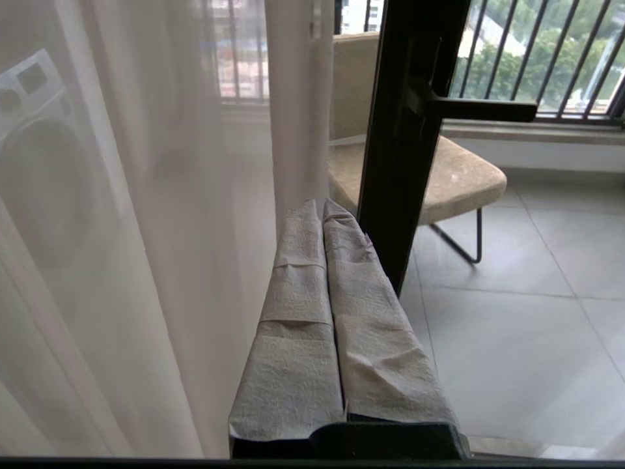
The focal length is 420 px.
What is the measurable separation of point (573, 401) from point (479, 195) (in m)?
0.675

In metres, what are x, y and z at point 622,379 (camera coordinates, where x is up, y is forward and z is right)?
(-0.442, 1.348, 0.939)

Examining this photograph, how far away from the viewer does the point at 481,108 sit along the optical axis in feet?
1.429

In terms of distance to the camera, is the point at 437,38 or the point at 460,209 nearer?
the point at 437,38

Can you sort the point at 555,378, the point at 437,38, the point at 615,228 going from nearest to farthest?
the point at 437,38, the point at 555,378, the point at 615,228

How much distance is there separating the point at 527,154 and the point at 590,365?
1.028 m

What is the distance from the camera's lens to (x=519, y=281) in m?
1.646

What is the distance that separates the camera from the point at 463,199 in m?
1.428

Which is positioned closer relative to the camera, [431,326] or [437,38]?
[437,38]

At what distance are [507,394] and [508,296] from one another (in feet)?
1.309

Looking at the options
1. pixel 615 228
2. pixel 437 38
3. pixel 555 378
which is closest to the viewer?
pixel 437 38

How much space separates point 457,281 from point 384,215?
1.171 metres

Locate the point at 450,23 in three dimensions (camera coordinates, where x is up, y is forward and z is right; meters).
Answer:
(0.207, 0.432, 0.135)

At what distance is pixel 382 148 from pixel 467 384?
1058 mm

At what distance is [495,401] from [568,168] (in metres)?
1.293

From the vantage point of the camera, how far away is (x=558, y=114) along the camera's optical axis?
2.019 meters

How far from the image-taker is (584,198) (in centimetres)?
200.9

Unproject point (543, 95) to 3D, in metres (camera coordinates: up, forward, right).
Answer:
(0.614, 1.966, 1.023)

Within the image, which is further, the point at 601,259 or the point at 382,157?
the point at 601,259

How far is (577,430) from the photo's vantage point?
1.226 meters

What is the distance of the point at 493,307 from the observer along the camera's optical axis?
1.548 metres

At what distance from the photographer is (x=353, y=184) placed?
1402mm

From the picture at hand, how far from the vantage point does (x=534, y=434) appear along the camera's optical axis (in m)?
1.216
